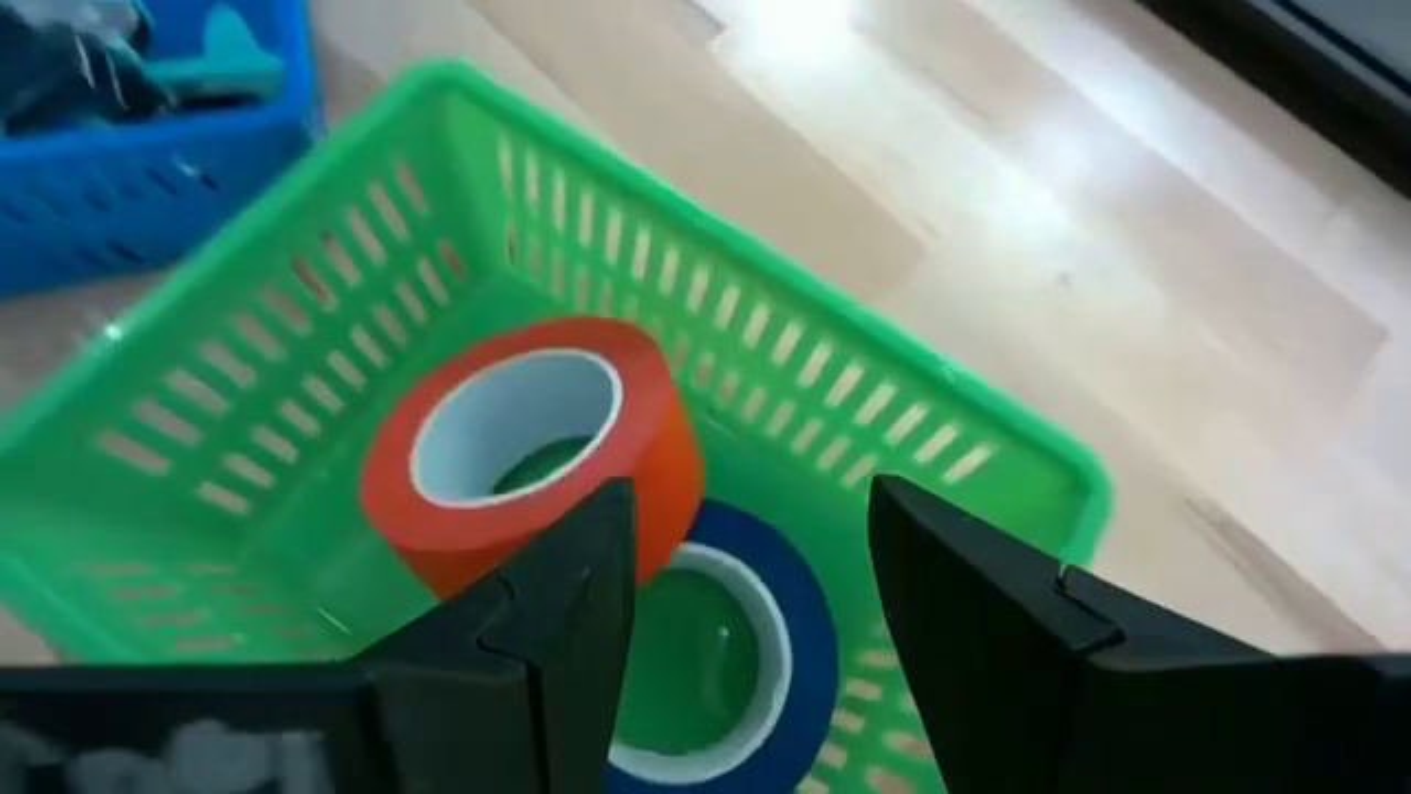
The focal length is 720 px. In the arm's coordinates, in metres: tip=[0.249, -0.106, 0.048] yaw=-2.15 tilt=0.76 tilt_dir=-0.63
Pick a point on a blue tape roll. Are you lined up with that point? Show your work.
Blue tape roll: pixel (739, 640)
Spot straight below the gripper: (736, 572)
Offset right in the picture ≈ 0.002 m
Offset up in the picture ≈ -0.013 m
Picture right, in the arm's axes = (cos(yaw), sin(yaw)) = (cos(-2.15), sin(-2.15)) = (-0.547, -0.837)
Picture up, in the arm's axes = (-sin(yaw), cos(yaw)) = (0.837, -0.547)
Move = offset right · picture right + offset up · picture up = 0.002 · (-0.547, -0.837) + (-0.013) · (0.837, -0.547) = (-0.012, 0.005) m
New position = tip + move = (0.249, -0.106) + (-0.012, 0.005) = (0.237, -0.101) m
Distance to move = √((-0.012)² + 0.005²) = 0.013 m
Lined up (within 0.02 m)? 0.013 < 0.02, so yes
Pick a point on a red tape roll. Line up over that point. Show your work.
Red tape roll: pixel (530, 442)
Spot straight below the gripper: (736, 572)
Offset right in the picture ≈ -0.045 m
Offset up in the picture ≈ 0.025 m
Picture right, in the arm's axes = (cos(yaw), sin(yaw)) = (cos(-2.15), sin(-2.15)) = (-0.547, -0.837)
Picture up, in the arm's axes = (-sin(yaw), cos(yaw)) = (0.837, -0.547)
Move = offset right · picture right + offset up · picture up = -0.045 · (-0.547, -0.837) + 0.025 · (0.837, -0.547) = (0.046, 0.024) m
New position = tip + move = (0.249, -0.106) + (0.046, 0.024) = (0.295, -0.082) m
Distance to move = √(0.046² + 0.024²) = 0.052 m
Already lined up (within 0.02 m)? 0.052 ≥ 0.02, so no
